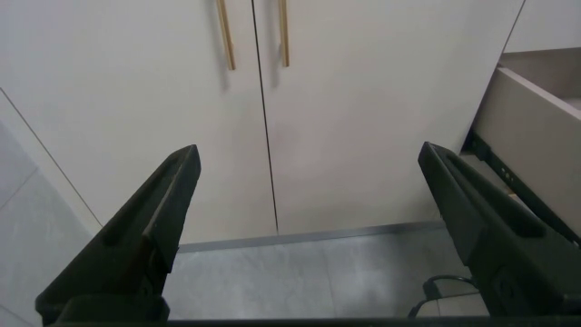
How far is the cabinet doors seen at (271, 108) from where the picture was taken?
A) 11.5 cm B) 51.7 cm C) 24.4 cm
B
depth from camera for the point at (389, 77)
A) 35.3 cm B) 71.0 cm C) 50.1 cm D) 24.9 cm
C
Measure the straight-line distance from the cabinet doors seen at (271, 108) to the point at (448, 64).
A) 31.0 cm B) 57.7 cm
A
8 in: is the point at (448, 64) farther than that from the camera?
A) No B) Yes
B
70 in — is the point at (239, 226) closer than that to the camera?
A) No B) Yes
B
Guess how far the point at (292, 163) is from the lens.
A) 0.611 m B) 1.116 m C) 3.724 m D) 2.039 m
A
